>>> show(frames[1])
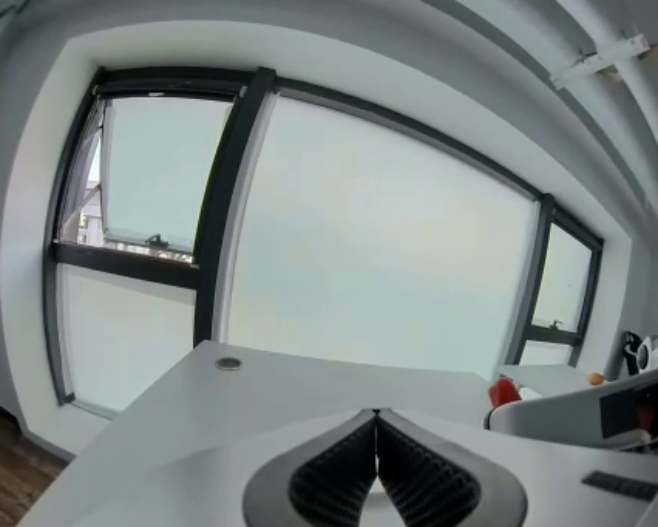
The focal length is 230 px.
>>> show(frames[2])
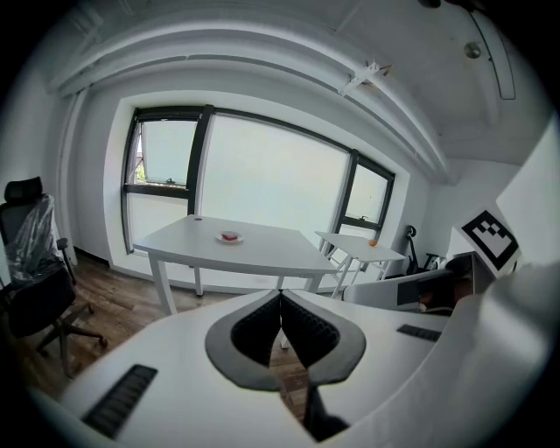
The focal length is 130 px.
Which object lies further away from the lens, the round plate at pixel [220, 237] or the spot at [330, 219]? the spot at [330, 219]
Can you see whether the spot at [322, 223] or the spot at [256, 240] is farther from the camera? the spot at [322, 223]
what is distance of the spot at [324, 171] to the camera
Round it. 137 cm
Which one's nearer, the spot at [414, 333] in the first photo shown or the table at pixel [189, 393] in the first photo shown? the table at pixel [189, 393] in the first photo shown
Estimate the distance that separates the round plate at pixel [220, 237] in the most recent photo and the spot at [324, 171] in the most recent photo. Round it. 128 cm
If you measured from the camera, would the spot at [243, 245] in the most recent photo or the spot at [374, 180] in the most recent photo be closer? the spot at [243, 245] in the most recent photo
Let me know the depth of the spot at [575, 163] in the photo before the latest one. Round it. 75 cm
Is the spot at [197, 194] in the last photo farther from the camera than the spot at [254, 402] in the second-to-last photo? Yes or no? yes
